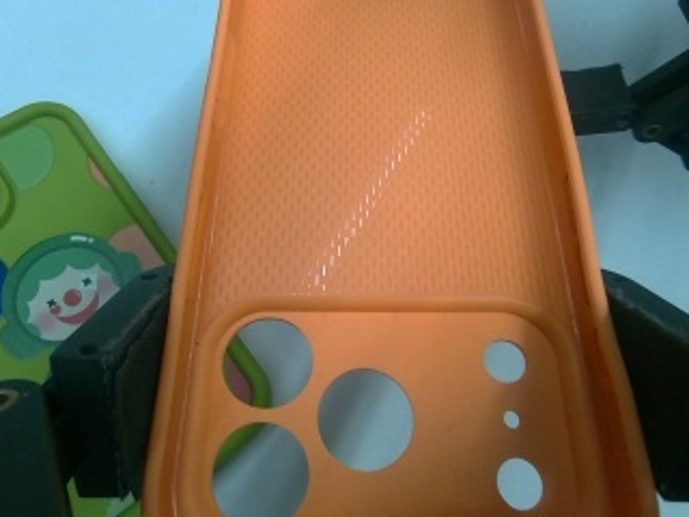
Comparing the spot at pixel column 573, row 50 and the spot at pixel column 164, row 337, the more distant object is the spot at pixel column 573, row 50.
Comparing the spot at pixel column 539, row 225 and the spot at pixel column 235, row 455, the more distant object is the spot at pixel column 235, row 455.
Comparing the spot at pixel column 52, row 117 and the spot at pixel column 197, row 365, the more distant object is the spot at pixel column 52, row 117.
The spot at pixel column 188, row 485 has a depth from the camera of 6.8 centimetres.
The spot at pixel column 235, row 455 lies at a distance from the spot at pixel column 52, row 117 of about 14.5 centimetres.
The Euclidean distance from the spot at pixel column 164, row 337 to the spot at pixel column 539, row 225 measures 6.9 centimetres.
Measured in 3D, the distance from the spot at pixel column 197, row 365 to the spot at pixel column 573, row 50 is 24.8 centimetres.
